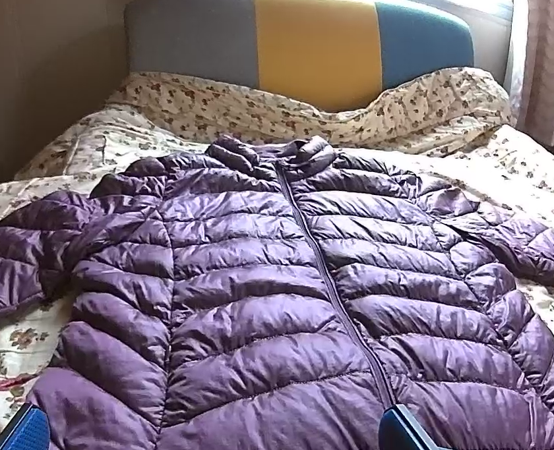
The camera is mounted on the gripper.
What's the camera depth reading for the headboard at [308, 35], in mm? Format: JSON
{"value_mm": 1115}
Taking depth into account, what's the distance between the purple puffer jacket at [269, 356] and the spot at pixel [221, 106], in mm? Format: JSON
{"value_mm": 970}
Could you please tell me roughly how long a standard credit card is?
A standard credit card is about 8.6 centimetres long.
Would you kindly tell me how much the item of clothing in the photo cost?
I'm sorry, but I can't tell its price from the photo.
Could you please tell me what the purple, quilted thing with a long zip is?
It is a puffer jacket.
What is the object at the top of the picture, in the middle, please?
A padded headboard
